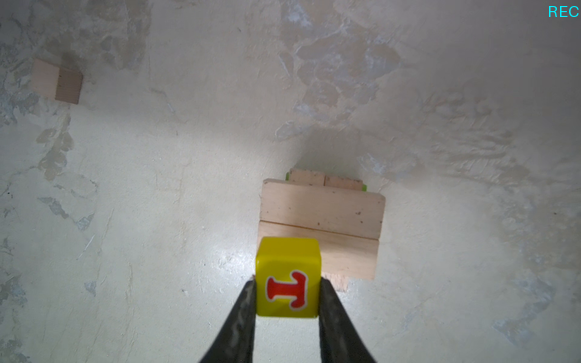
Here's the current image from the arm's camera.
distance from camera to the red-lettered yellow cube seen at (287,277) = 0.089 metres
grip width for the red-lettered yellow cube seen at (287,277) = 0.028 metres
